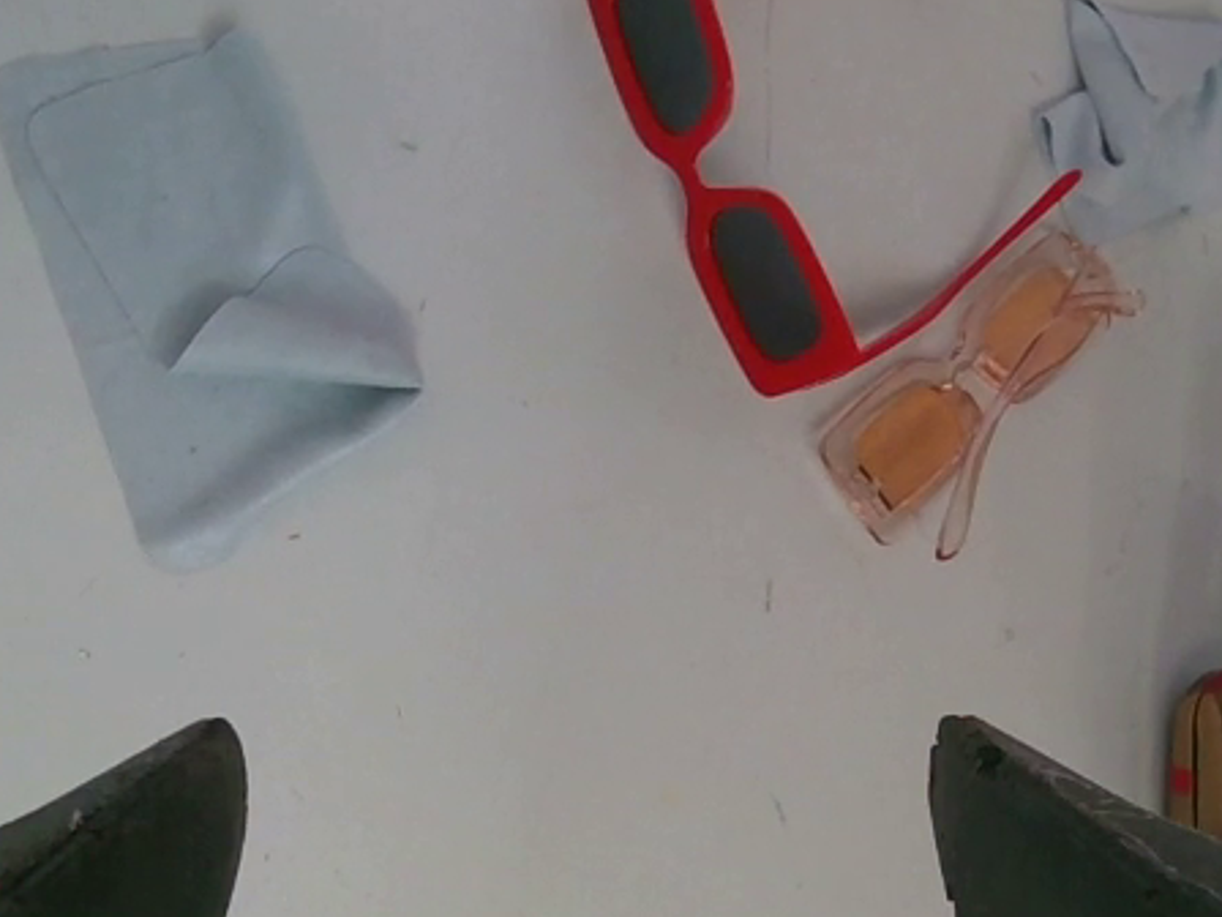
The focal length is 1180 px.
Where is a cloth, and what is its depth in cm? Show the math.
Position in the image: (241, 334)
Edges: (140, 46), (293, 487)
Span in pixels = sqrt((293 - 140)**2 + (487 - 46)**2) = 467 px
True span ~ 12.2 cm
Distance from the camera = focal length * true span / span in pixels = 1180 * 12.2 / 467 = 30.8 cm
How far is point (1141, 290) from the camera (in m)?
0.464
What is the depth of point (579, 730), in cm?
35.2
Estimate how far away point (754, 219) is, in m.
0.349
